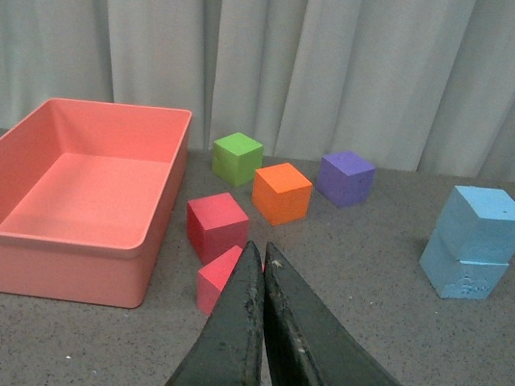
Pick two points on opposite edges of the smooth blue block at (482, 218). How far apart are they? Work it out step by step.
Real size ≈ 8.3 cm
Opposite edges: (478, 261), (485, 188)
Apparent size = √((485 − 478)² + (261 − 188)²) = 73 px
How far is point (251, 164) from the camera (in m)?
0.63
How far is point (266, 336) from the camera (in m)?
0.09
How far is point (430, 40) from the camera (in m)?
0.57
